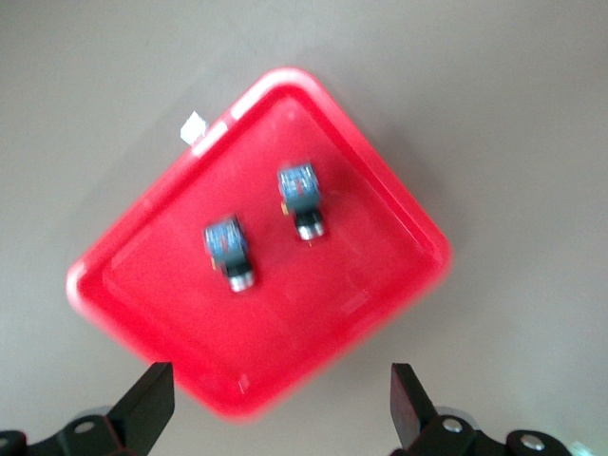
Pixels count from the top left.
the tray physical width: 0.327 m
